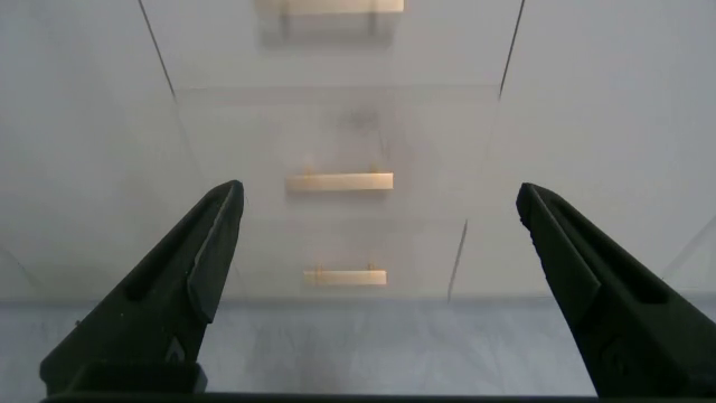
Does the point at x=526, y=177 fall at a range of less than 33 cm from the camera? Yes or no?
No.

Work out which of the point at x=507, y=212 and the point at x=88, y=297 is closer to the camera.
The point at x=507, y=212.

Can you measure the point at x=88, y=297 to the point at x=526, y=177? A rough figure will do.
88 cm.

